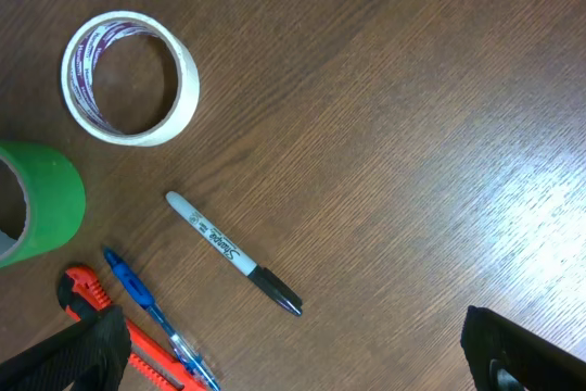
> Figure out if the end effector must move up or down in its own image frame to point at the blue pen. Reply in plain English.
That's a move down.
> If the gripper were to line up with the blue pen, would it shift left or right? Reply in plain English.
Looks like left.
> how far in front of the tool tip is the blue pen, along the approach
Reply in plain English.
About 12.7 cm.
